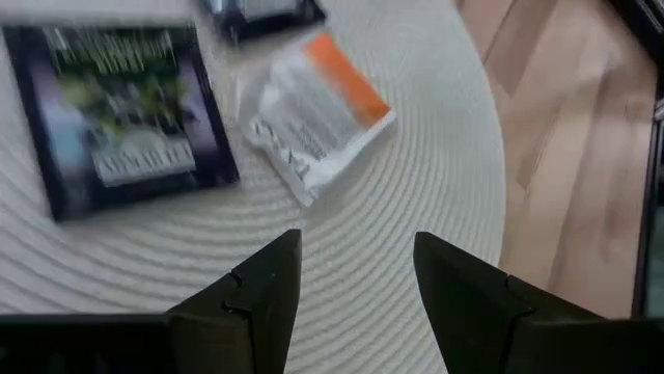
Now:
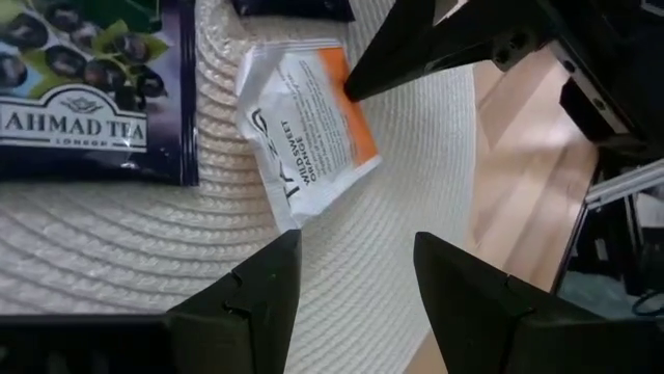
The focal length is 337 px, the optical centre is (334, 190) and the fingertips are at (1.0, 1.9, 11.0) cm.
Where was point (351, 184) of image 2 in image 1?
[364, 145]
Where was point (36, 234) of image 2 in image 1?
[141, 244]
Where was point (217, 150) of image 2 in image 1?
[248, 152]
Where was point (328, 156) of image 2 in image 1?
[332, 131]
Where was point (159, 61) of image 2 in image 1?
[186, 97]
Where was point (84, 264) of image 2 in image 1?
[178, 260]
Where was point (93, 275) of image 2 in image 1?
[187, 267]
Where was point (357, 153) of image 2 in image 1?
[364, 117]
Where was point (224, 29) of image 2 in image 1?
[226, 60]
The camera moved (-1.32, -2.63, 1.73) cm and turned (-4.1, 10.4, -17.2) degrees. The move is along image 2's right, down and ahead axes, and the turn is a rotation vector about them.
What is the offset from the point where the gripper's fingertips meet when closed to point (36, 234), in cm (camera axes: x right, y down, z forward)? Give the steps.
Same point in image 1: (141, 244)
Lens distortion: small
With the camera's turn undone = (141, 244) rotated by (4.1, -10.4, 17.2) degrees = (46, 148)
Parallax in y = 148 - 234 = -86 px
Pixels from centre = 148 - 190 = -42 px
Depth = (focal length * move down - pixels from centre * move ahead) / parallax = (337 * (-2.63) - (-42) * 1.73) / (-86) = (-886.31 - (-72.66)) / (-86) = -813.65 / (-86) = 9.5 cm
Right of the camera ~ -8.5 cm
Down from the camera ~ 1.3 cm
Offset = (right, down, depth) - fingertips = (-8.5, 1.3, 9.5) - (1.0, 1.9, 11.0) = (-9.5, -0.6, -1.5) cm
Would closing now pinch that exact spot? no
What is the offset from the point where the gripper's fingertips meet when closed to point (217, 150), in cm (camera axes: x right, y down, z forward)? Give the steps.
Same point in image 1: (248, 152)
Lens distortion: small
With the camera's turn undone = (248, 152) rotated by (4.1, -10.4, 17.2) degrees = (199, 89)
Parallax in y = 89 - 150 = -61 px
Pixels from centre = 89 - 190 = -101 px
Depth = (focal length * move down - pixels from centre * move ahead) / parallax = (337 * (-2.63) - (-101) * 1.73) / (-61) = (-886.31 - (-174.73)) / (-61) = -711.58 / (-61) = 11.7 cm
Right of the camera = (x - centre x) * depth / focal length = (217 - 334) * 11.7 / 337 = -4.1 cm
Down from the camera = (y - centre y) * depth / focal length = (150 - 190) * 11.7 / 337 = -1.4 cm
Offset = (right, down, depth) - fingertips = (-4.1, -1.4, 11.7) - (1.0, 1.9, 11.0) = (-5.1, -3.3, 0.7) cm
Would closing now pinch that exact spot? no
